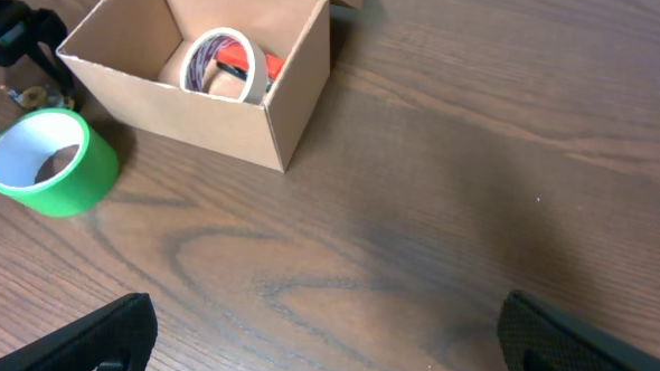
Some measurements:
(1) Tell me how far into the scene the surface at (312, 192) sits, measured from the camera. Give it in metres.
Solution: 0.339 metres.
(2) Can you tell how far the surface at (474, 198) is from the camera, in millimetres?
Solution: 334 millimetres.
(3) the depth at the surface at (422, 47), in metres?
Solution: 0.422 metres.
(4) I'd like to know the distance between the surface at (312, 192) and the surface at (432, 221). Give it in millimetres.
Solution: 111 millimetres.
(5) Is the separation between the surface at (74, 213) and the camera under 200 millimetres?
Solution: No.
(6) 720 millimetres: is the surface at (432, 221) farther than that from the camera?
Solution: No.
